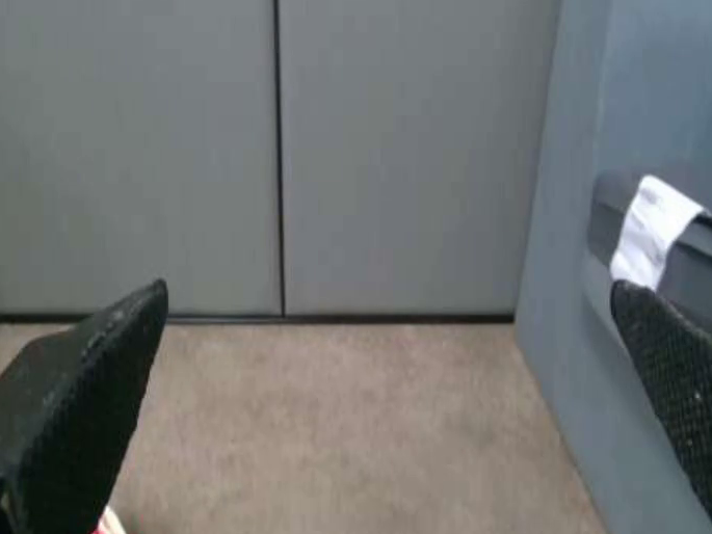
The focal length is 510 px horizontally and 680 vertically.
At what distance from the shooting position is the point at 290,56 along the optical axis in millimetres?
764

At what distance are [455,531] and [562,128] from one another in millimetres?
428

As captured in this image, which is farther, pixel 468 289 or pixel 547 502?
pixel 468 289

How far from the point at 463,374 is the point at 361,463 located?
0.822ft

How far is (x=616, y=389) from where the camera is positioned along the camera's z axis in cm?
56.4

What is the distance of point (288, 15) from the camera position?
0.743 metres

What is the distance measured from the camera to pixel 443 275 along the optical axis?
916mm

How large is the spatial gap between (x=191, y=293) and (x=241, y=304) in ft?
0.296

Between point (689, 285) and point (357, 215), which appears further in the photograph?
point (357, 215)

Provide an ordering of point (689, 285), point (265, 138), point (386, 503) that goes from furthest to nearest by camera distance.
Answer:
point (265, 138), point (386, 503), point (689, 285)

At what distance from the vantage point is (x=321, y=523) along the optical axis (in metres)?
0.582

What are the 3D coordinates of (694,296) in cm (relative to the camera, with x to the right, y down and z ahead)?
(27.9, 1.8, 41.8)

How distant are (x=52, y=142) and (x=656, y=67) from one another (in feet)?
2.792

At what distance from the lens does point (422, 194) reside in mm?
857

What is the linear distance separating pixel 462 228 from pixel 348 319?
24.1 cm

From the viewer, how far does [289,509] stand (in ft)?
1.953

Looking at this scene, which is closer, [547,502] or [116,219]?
[547,502]

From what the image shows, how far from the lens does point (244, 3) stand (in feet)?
2.402

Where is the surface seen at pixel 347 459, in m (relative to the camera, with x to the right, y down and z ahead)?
(-0.012, 0.193, 0.667)

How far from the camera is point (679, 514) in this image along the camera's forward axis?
461mm

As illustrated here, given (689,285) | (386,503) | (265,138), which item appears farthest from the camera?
(265,138)

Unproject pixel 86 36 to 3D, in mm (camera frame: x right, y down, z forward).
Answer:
(-394, -253, 733)

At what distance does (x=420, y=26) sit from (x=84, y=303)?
0.680 metres
